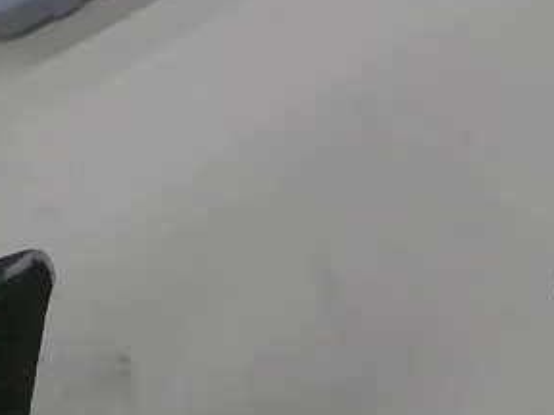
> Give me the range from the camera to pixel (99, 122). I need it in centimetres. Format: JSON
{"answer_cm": 26.3}
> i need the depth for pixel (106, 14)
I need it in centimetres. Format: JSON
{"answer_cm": 28.0}
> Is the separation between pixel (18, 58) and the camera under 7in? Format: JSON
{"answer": false}
